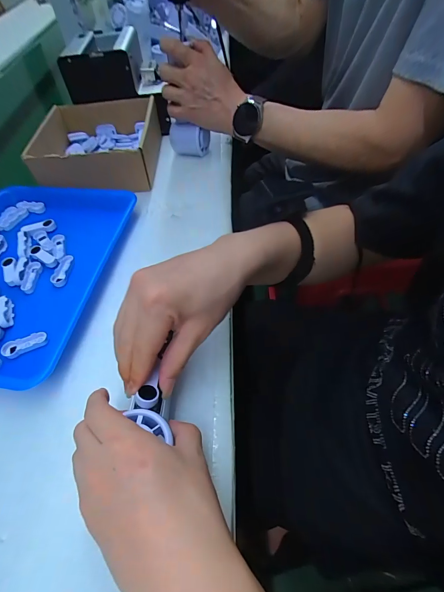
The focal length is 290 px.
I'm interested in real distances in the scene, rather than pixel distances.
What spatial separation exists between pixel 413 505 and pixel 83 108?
2.644ft

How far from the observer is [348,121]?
1.421 feet

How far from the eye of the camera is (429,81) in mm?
339

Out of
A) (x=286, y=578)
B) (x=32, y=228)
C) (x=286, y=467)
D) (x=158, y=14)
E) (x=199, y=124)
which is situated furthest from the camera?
(x=158, y=14)

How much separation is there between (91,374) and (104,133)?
516 millimetres

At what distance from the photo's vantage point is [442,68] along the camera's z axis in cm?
32.2

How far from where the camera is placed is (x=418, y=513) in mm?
282

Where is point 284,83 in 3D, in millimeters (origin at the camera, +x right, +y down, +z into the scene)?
(194, -674, 1039)

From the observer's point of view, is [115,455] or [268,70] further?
[268,70]

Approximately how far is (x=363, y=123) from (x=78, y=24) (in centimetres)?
63.0

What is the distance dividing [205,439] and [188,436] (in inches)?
1.80

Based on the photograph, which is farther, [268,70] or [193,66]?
[268,70]

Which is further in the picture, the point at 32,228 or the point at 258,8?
the point at 258,8

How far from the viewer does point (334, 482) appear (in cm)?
38.5

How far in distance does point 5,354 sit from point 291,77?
112.3 cm

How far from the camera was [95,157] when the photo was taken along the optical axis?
47.5 centimetres

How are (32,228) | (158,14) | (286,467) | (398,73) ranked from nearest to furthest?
(398,73) < (286,467) < (32,228) < (158,14)

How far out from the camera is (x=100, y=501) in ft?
0.536

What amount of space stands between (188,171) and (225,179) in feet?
0.240

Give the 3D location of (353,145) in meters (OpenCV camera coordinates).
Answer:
(0.171, -0.195, 0.424)

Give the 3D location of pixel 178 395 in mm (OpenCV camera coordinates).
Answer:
(-45, 102, 285)

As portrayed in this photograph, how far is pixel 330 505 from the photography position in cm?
36.7

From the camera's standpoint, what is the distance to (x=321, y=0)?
0.558m
